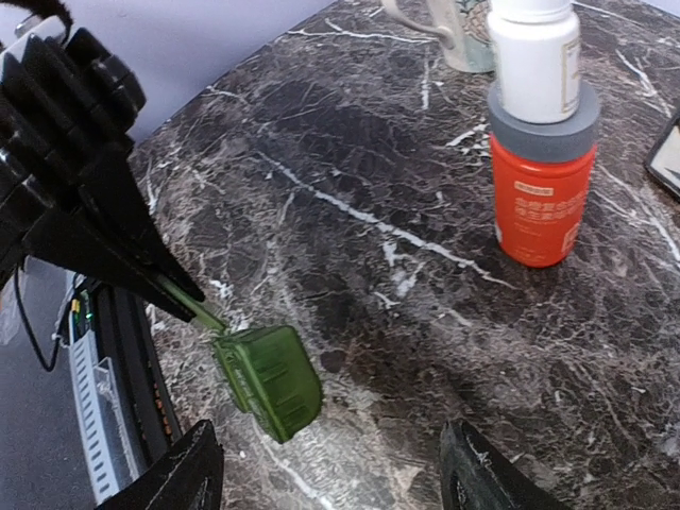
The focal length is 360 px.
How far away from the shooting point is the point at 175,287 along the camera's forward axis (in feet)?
0.461

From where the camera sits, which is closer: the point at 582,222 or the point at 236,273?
the point at 582,222

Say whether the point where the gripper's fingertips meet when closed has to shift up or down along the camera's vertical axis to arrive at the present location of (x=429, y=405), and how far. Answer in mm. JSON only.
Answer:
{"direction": "down", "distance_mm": 31}

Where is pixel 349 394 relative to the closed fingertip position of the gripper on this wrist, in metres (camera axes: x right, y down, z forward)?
(0.011, 0.031, 0.113)

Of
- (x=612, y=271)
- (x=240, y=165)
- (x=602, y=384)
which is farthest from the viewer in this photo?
(x=240, y=165)

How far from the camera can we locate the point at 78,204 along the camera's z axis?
0.108 m

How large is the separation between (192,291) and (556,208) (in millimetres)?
169

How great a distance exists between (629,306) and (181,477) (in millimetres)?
230

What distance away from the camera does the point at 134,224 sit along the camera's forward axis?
0.123 metres

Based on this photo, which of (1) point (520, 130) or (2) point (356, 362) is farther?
(2) point (356, 362)

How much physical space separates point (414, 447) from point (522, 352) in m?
0.080

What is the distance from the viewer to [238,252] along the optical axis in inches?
11.90

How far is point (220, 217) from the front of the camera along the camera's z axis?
336mm

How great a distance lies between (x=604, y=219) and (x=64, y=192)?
28.7 centimetres

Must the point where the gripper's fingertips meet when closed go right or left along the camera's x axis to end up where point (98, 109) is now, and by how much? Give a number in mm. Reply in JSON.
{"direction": "left", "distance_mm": 38}

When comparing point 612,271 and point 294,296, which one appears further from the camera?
point 294,296

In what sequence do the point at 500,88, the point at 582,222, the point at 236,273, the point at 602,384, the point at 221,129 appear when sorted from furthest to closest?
the point at 221,129
the point at 236,273
the point at 582,222
the point at 602,384
the point at 500,88

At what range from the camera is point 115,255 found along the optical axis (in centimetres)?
11.8

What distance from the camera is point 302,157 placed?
332 mm

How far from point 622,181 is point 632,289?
0.277 feet

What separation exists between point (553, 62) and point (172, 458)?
0.521 feet

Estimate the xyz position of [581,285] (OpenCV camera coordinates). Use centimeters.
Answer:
(15.0, 1.8, 18.1)

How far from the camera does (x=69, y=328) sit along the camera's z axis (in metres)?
0.355

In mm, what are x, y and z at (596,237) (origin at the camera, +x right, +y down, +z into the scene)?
(170, -12, 190)

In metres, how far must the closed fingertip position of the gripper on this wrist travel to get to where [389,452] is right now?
0.109

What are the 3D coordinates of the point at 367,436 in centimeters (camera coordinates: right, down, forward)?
(2.1, 10.3, 19.0)

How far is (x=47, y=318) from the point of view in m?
0.389
